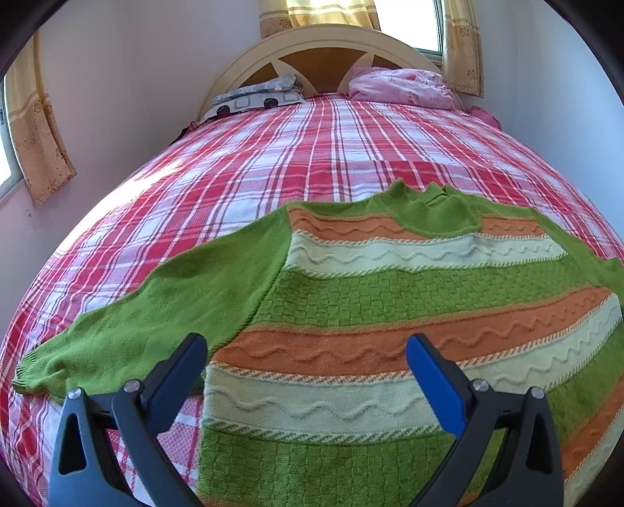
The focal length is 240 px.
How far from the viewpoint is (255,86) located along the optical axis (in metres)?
1.030

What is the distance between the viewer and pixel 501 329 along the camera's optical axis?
12.3cm

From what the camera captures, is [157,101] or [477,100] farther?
[157,101]

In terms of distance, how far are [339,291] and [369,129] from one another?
0.511 metres

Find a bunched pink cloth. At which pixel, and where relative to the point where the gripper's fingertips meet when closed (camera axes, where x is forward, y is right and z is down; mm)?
(402,88), offset (733, 482, -913)

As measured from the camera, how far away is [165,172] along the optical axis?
0.506m

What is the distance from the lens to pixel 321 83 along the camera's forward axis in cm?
121.2

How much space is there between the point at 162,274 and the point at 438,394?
0.777 ft

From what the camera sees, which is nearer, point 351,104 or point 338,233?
point 338,233

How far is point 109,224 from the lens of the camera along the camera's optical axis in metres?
0.359

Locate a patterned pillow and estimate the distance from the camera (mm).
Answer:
[257,98], 1060 mm

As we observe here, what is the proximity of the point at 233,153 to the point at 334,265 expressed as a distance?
43.7 centimetres

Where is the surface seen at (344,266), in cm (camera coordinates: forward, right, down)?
(19.9, 3.4, 0.0)

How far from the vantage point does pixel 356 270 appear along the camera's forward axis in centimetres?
19.3

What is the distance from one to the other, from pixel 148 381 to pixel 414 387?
0.134 metres

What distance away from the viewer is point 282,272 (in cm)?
18.8

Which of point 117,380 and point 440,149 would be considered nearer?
point 117,380

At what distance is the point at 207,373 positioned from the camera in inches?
4.84

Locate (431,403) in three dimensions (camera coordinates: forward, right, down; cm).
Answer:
(7.5, 5.1, 5.6)

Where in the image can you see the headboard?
[316, 43]
